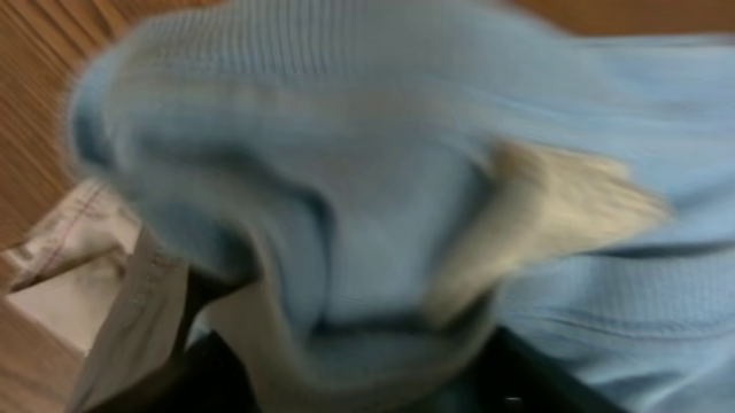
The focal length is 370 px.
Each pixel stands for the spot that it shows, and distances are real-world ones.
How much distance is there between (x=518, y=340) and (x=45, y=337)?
231mm

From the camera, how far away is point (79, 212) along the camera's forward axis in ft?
0.614

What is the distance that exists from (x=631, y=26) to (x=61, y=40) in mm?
319

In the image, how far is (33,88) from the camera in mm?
190

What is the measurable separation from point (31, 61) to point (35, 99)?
0.019 meters

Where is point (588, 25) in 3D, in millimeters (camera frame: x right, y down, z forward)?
(131, -108, 220)

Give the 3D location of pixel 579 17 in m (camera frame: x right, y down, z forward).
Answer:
(0.125, -0.113, 0.219)

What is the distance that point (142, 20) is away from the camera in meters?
0.194

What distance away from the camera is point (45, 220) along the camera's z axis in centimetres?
19.1

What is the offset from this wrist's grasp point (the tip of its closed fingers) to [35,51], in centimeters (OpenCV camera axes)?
(-17.0, -11.4, 9.4)

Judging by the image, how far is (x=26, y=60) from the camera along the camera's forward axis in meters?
0.189

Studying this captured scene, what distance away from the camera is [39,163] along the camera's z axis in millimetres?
192

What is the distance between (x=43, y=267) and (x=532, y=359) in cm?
22.4

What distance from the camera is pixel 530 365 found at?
0.071 meters

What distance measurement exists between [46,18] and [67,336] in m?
0.161

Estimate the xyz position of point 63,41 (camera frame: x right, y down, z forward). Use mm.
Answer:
(-157, -86, 190)

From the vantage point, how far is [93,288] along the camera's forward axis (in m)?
0.175

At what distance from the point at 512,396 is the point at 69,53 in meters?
0.248

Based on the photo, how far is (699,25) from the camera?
228 mm
